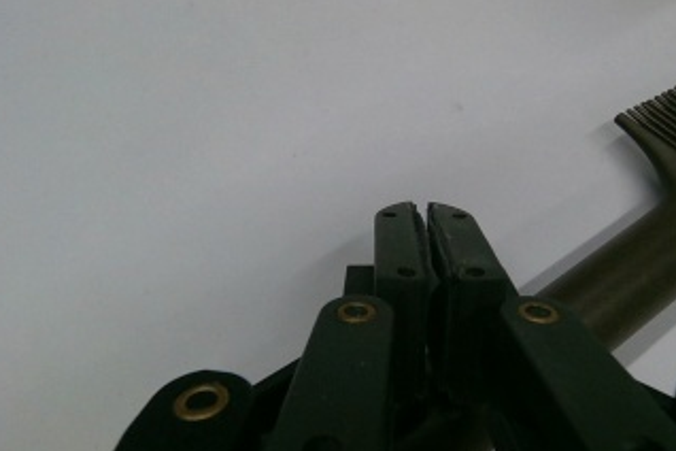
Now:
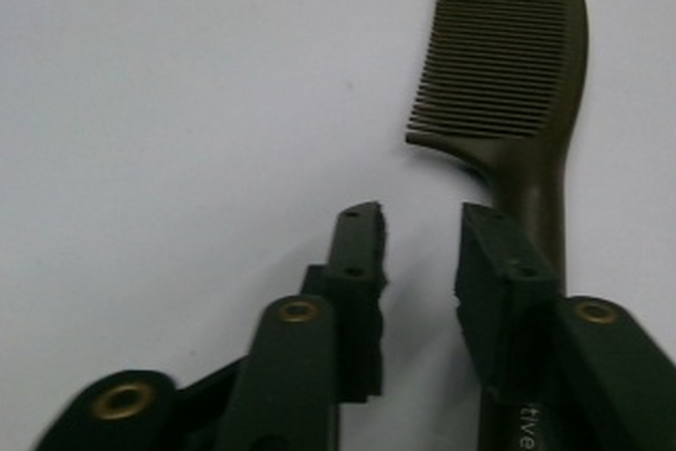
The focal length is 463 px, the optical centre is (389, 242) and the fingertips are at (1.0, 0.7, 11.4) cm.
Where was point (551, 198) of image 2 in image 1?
out of view
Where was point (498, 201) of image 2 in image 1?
[649, 220]
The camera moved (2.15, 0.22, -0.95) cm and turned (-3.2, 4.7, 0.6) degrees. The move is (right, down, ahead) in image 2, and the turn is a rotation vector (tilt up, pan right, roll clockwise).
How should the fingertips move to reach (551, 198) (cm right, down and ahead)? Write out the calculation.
In image 1: out of view, so can't triangulate
Depth ≈ 12.4 cm
Right of the camera = (x − centre x) × depth / focal length = (551 − 389) × 12.4 / 463 = 4.3 cm
Down from the camera = (y − centre y) × depth / focal length = (198 − 242) × 12.4 / 463 = -1.2 cm
From the fingertips = (right, down, depth) − fingertips = (4.3, -1.2, 12.4) − (1.0, 0.7, 11.4) = (3.3, -1.9, 1.0) cm
If I closed now, would that point be between the fingertips? no
